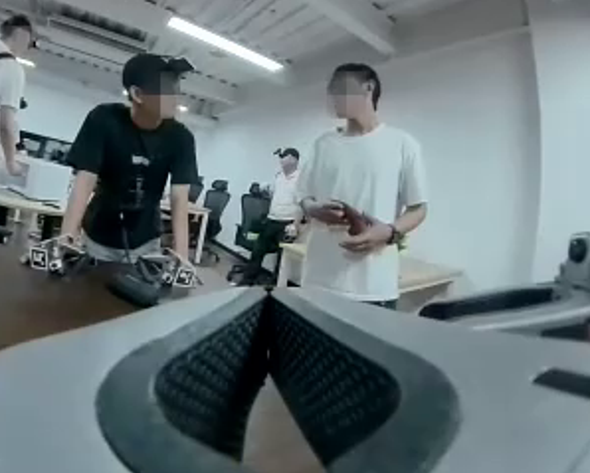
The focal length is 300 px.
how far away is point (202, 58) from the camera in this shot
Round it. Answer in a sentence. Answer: The distance between the lens and point (202, 58) is 3.6 m.
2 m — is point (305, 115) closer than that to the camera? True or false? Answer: False
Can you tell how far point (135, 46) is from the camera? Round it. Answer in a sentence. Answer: The picture puts point (135, 46) at a depth of 3.1 m.
